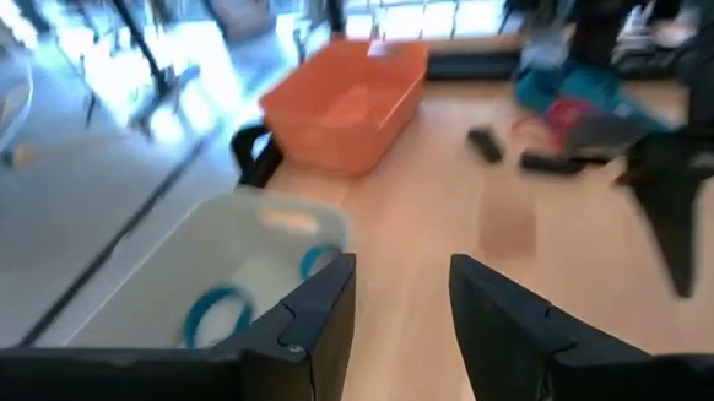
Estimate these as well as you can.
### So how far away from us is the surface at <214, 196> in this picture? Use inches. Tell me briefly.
I'd estimate 12.9 in.

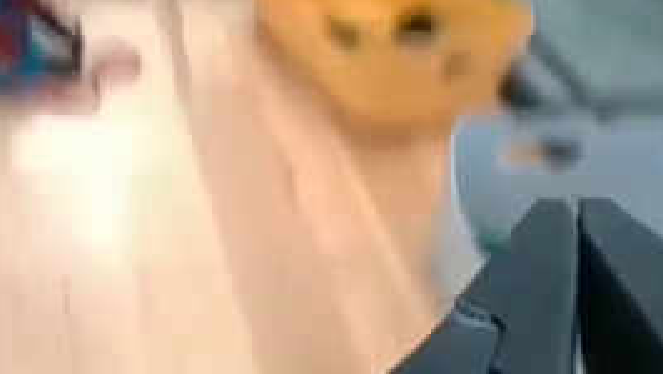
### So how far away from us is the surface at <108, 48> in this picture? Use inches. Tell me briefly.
I'd estimate 22.5 in.

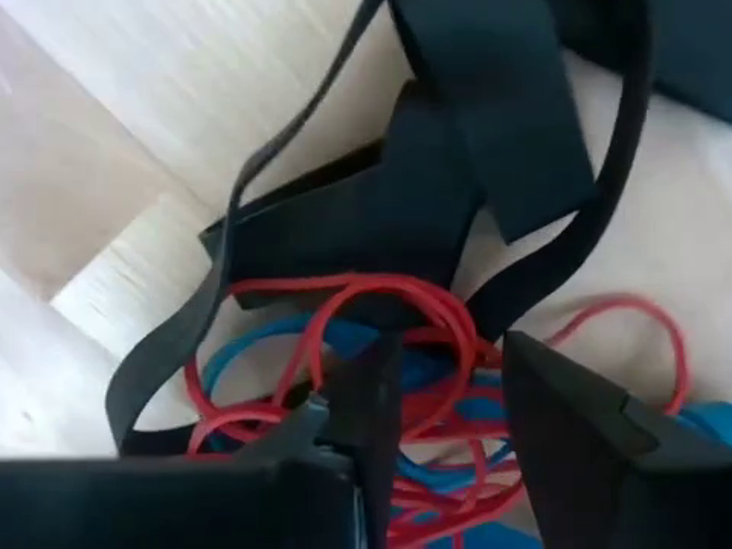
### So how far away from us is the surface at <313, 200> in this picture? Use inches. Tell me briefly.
I'd estimate 4.0 in.

